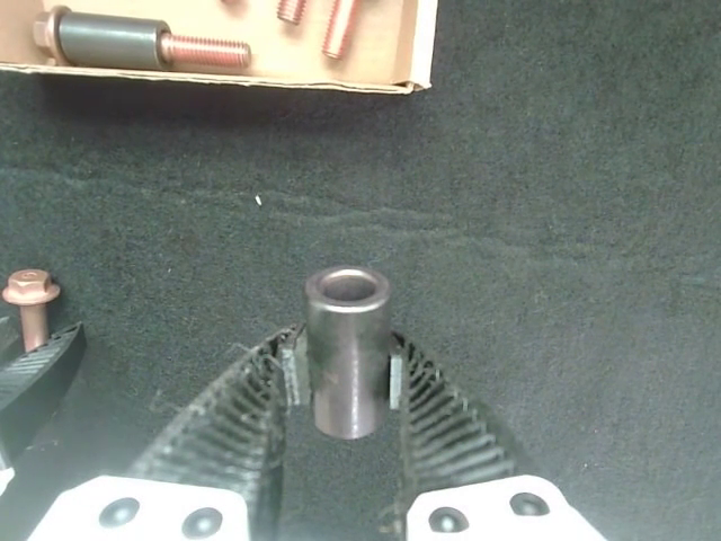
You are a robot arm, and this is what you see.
Question: Suppose another picture is butted against this photo's right edge. Is the cardboard box at (227, 76) nearer that shared border than the opposite edge?
Answer: no

Question: Hit the cardboard box at (227, 76) from its left side, as seen in the image: would it move toward the picture's middle?
Answer: yes

